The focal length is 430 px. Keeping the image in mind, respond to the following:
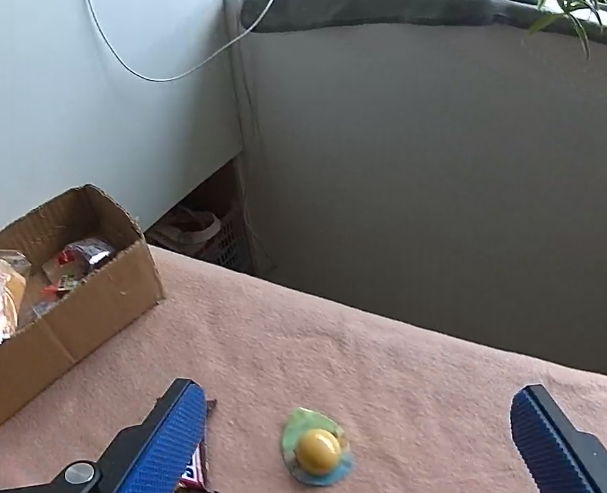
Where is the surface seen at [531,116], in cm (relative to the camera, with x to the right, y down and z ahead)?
(32.6, -19.6, 53.6)

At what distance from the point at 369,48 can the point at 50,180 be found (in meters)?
0.497

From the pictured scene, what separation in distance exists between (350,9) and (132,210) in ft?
1.497

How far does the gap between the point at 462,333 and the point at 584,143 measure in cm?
47.6

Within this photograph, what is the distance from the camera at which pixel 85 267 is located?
13.46 inches

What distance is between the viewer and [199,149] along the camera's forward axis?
743mm

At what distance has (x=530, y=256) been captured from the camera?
66.4cm

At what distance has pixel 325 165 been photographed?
776 millimetres

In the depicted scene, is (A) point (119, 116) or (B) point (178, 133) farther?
(B) point (178, 133)

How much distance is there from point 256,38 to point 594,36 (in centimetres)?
54.2

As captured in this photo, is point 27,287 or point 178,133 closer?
point 27,287

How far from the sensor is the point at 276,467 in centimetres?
22.6

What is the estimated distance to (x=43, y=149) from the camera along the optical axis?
1.515ft

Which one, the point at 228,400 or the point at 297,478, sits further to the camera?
the point at 228,400

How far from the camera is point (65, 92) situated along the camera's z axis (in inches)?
18.38

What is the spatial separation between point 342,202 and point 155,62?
0.426 m

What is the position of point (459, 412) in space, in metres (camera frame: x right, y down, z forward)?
(0.096, 0.104, 0.239)

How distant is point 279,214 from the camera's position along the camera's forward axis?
0.908m

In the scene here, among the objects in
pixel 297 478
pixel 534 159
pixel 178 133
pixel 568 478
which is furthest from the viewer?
pixel 178 133

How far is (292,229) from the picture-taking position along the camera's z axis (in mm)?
913

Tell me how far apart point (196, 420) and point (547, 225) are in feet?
2.206

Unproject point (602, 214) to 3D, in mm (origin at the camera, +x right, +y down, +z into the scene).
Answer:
(471, -59, 554)

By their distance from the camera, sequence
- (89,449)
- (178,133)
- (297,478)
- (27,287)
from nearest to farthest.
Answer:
1. (297,478)
2. (89,449)
3. (27,287)
4. (178,133)
